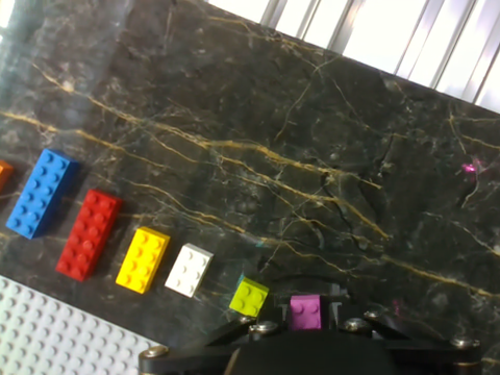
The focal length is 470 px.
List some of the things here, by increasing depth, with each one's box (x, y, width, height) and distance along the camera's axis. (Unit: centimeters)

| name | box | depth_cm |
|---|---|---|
| red toy brick | [56, 190, 66, 91] | 25.2 |
| blue toy brick | [6, 149, 73, 91] | 25.3 |
| yellow toy brick | [116, 227, 54, 67] | 25.4 |
| white toy brick | [165, 244, 49, 54] | 25.5 |
| yellow toy brick | [229, 277, 40, 40] | 25.6 |

